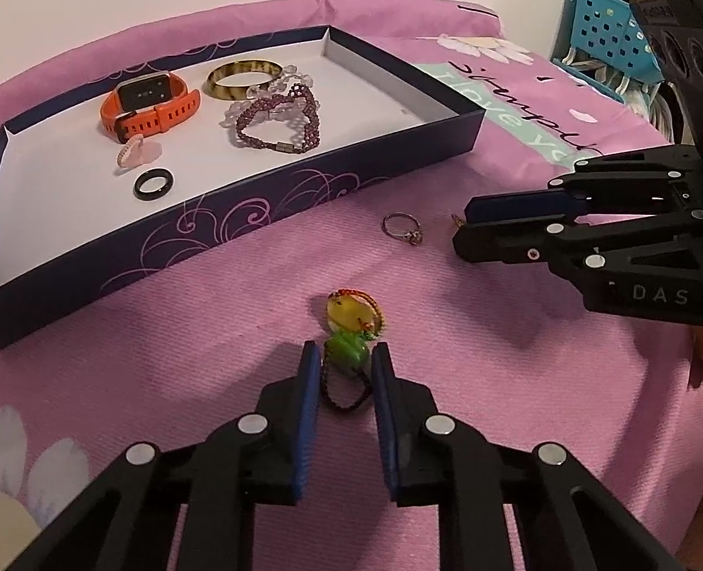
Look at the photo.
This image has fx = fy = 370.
Question: How far back from the lens is the surface at (592, 323)?
Answer: About 15.1 cm.

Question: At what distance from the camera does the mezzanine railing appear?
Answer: I can't tell, because I don't see any mezzanine railing.

Question: What's the depth to the surface at (613, 292)?
Answer: About 9.8 cm.

Question: Give a pixel on the green-and-yellow charm, and its distance along the optical axis in centimetres.
Answer: (350, 334), 12.9 cm

